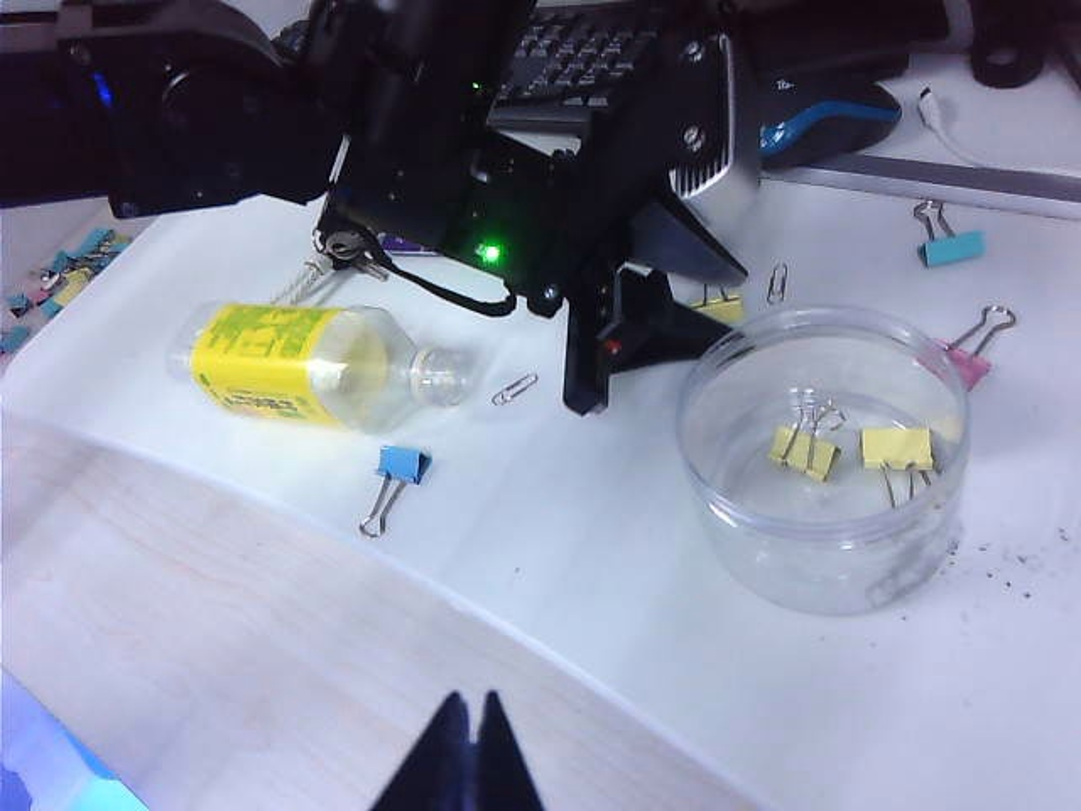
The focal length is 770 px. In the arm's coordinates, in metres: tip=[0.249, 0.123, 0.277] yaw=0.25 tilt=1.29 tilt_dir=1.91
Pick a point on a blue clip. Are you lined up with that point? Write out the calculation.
Blue clip: at (948, 249)
Going straight down, the gripper lands: below the image
Gap right in the image ≈ 0.146 m
Gap up in the image ≈ 0.265 m
Image right, in the arm's axes = (cos(yaw), sin(yaw)) = (cos(0.25), sin(0.25)) = (0.969, 0.247)
Image up, in the arm's axes = (-sin(yaw), cos(yaw)) = (-0.247, 0.969)
Move = gap right × image right + gap up × image up = 0.146 × (0.969, 0.247) + 0.265 × (-0.247, 0.969) = (0.076, 0.293) m
New position = tip + move = (0.249, 0.123) + (0.076, 0.293) = (0.325, 0.416) m
Length of the move = √(0.076² + 0.293²) = 0.303 m
Lined up (within 0.02 m)? 0.303 ≥ 0.02, so no
